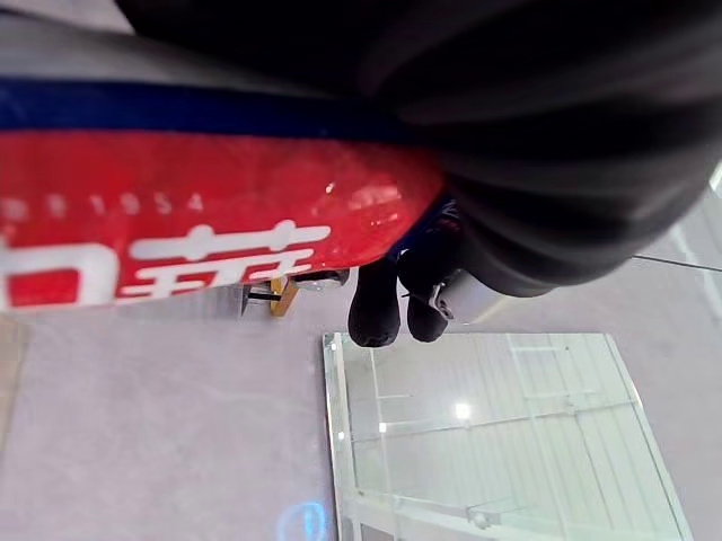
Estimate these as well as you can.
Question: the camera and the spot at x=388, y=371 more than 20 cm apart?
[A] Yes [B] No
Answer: [A] Yes

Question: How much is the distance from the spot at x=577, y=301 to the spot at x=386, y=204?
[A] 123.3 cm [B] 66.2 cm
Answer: [B] 66.2 cm

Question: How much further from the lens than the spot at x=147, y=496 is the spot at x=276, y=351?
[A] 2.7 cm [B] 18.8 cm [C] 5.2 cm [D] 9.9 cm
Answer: [D] 9.9 cm

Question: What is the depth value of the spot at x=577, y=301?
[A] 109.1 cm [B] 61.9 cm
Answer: [B] 61.9 cm

